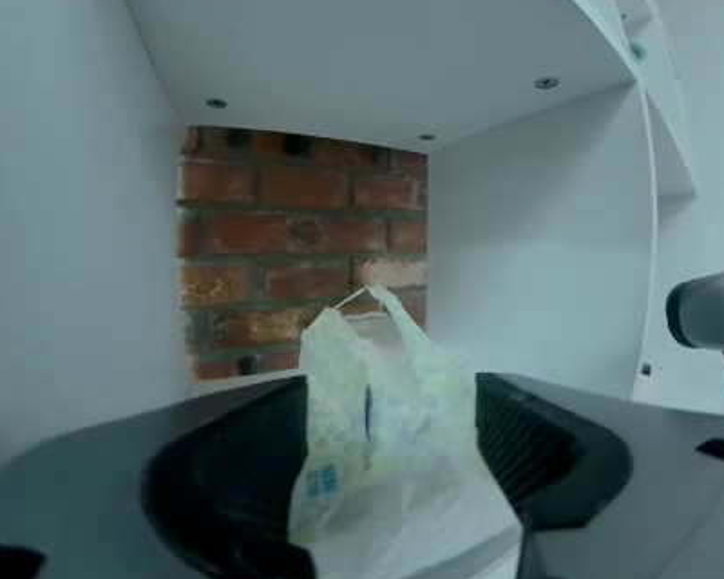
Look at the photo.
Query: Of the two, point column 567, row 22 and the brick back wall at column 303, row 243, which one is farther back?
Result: the brick back wall at column 303, row 243
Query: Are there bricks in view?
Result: Yes, reddish bricks show at the back of the white compartment.
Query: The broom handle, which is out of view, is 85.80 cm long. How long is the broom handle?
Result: The broom handle is 85.80 cm long.
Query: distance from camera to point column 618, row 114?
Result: 9.9 centimeters
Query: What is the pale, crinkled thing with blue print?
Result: A plastic bag or wrapper
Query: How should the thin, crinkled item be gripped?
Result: Pinch it gently but firmly so it doesn't tear or slip.
